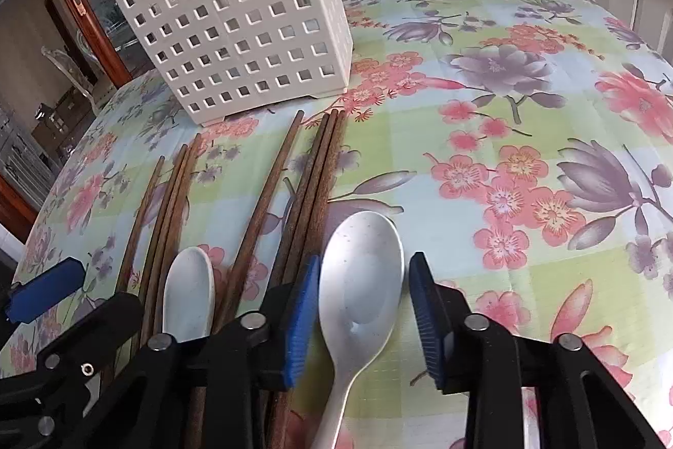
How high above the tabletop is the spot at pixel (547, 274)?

0.000 m

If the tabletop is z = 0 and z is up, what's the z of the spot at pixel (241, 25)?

0.076 m

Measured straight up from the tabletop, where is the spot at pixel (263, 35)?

0.063 m

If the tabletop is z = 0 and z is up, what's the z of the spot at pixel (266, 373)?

0.056 m

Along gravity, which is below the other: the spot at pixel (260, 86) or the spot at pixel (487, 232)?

the spot at pixel (487, 232)

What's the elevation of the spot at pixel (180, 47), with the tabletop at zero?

0.077 m

